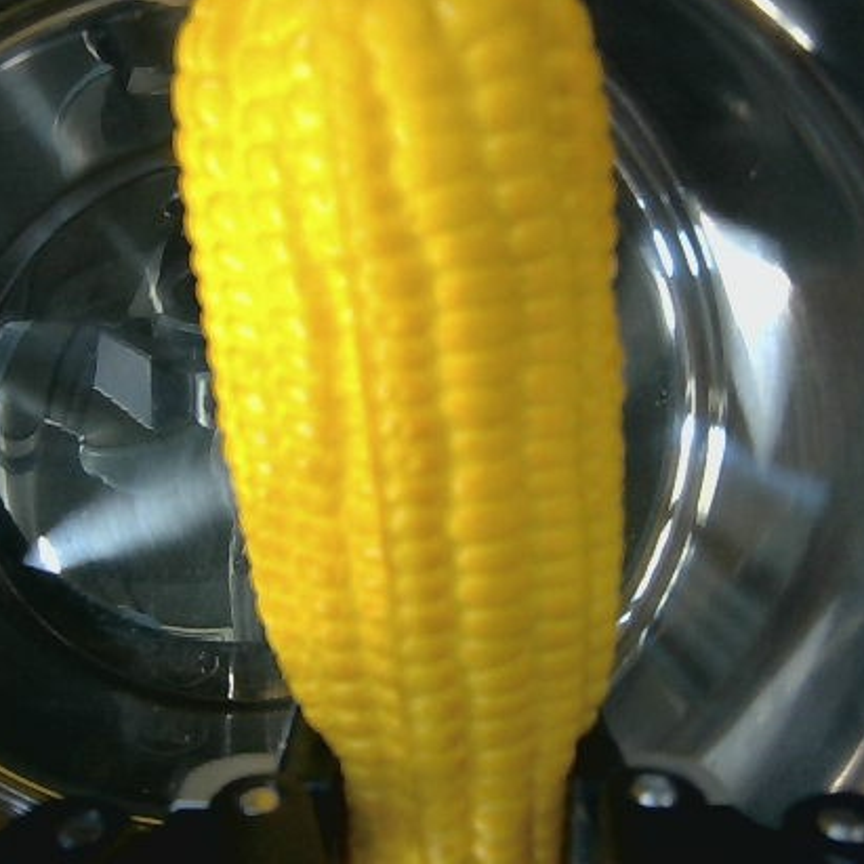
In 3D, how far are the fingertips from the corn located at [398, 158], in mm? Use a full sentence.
The corn located at [398, 158] sits 101 mm from the gripper's fingertips.

